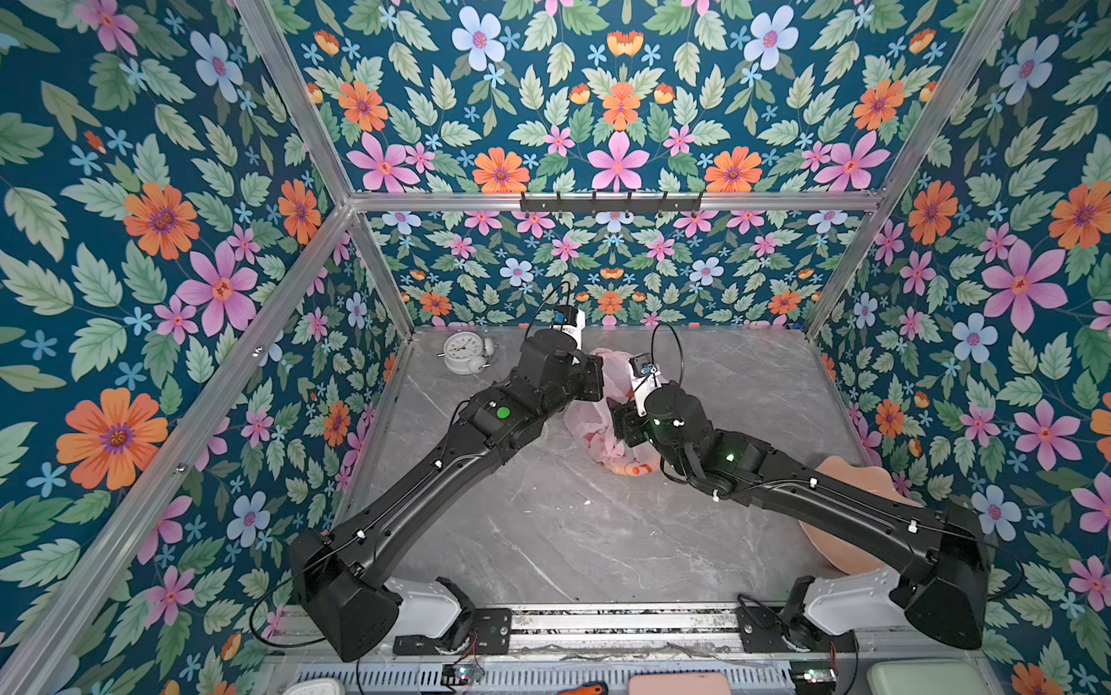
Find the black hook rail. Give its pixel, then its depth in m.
(593, 205), 0.939 m
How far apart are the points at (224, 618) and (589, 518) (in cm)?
62.1
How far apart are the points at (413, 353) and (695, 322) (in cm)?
81.6
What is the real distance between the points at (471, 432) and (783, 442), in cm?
78.8
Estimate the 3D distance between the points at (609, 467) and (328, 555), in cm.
59.7
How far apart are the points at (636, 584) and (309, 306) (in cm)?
85.4
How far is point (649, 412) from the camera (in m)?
0.543
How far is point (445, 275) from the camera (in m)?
1.126
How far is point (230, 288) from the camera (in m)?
0.672
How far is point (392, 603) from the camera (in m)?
0.448
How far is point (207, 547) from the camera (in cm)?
63.5
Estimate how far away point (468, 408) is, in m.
0.511
